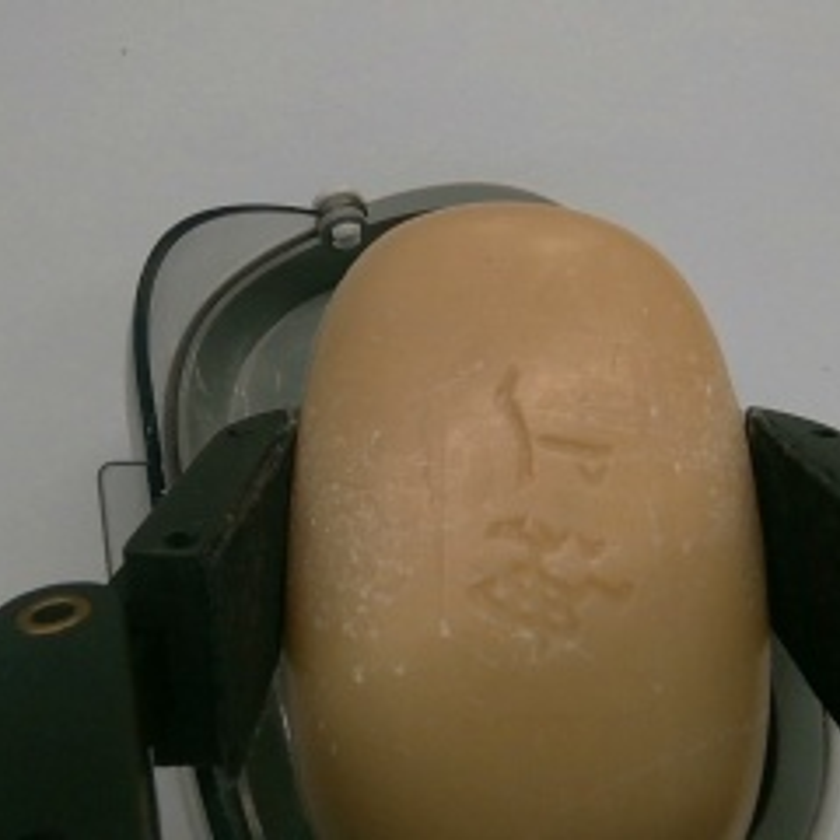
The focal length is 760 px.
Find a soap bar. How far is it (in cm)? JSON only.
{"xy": [526, 680], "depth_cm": 7.1}
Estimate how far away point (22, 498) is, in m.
0.157
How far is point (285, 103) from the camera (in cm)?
21.8
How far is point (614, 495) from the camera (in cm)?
7.7
